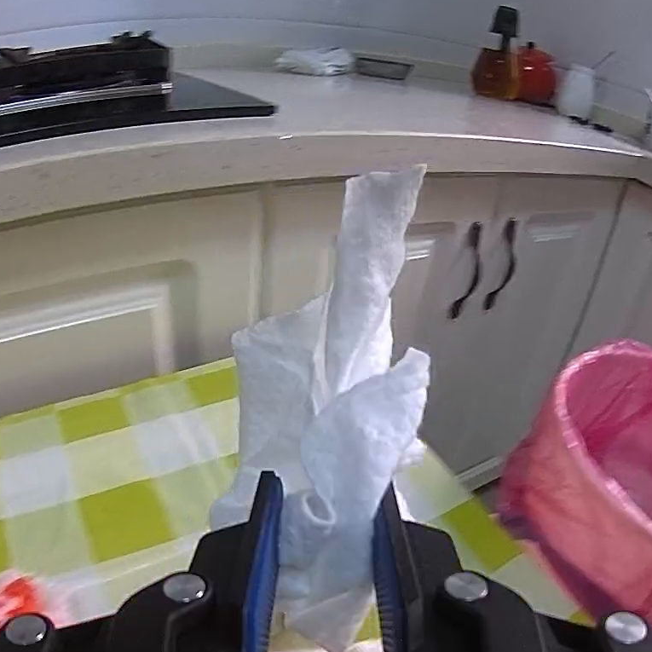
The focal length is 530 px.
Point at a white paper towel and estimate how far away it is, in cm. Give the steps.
Location: (330, 416)
Edges: (239, 393), (421, 416)
Apparent size = √((421 − 239)² + (416 − 393)²) = 183 px
True size ≈ 4.7 cm
Depth = focal length × true size / apparent size = 530 × 4.7 / 183 = 13.6 cm
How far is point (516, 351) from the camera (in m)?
0.79
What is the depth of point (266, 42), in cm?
85.9
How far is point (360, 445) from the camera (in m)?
0.12
